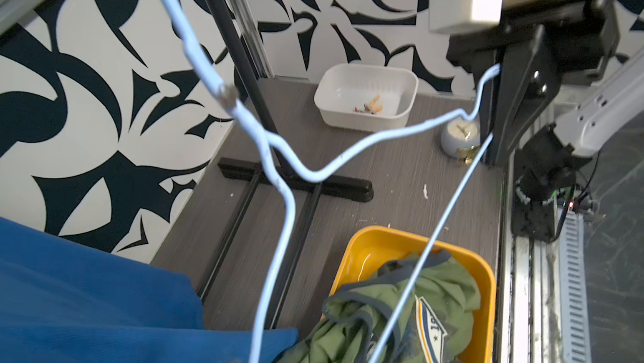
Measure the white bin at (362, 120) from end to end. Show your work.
True size: about 24.9 cm
Edge pixels: (315, 91), (413, 103)
Apparent size = sqrt((413 - 315)^2 + (103 - 91)^2) = 99 px
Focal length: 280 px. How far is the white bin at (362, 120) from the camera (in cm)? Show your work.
Depth = focal length * true size / apparent size = 280 * 24.9 / 99 = 70.4 cm
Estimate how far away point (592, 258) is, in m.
0.499
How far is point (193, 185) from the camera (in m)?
0.723
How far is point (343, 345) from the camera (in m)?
0.397
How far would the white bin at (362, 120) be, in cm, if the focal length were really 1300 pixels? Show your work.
Depth = focal length * true size / apparent size = 1300 * 24.9 / 99 = 327.0 cm
